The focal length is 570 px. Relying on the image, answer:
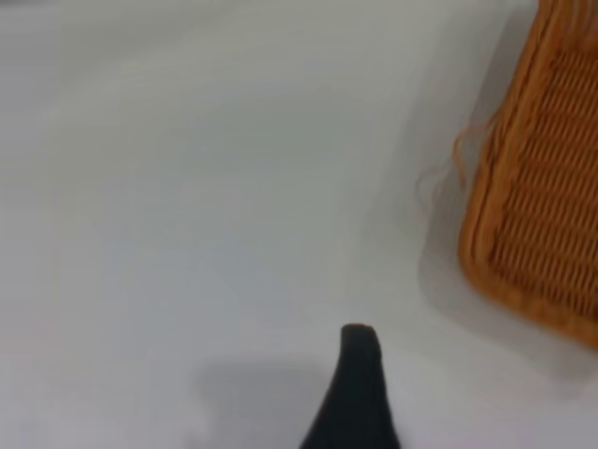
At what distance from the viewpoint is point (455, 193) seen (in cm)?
49.4

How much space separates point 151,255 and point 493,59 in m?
0.356

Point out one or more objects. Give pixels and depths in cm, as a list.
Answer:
- brown basket [542,187]: 45.3 cm

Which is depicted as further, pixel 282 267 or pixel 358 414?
pixel 282 267

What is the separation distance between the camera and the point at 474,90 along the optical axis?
525 millimetres

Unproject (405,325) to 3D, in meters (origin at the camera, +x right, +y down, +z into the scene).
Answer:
(0.080, 0.076, 0.458)

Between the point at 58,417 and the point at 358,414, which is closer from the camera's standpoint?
the point at 358,414

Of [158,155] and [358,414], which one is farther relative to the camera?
[158,155]

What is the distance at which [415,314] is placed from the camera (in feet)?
1.512

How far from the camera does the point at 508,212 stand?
44.9cm

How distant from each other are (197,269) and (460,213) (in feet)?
0.742

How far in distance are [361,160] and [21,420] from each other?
0.342m

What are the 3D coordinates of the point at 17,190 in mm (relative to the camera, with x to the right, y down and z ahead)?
(-247, -35, 496)

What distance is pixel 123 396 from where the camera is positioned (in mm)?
445

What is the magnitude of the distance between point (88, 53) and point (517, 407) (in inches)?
18.79

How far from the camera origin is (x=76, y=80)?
20.69 inches

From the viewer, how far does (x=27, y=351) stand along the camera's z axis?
456 millimetres

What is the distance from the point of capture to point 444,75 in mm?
532
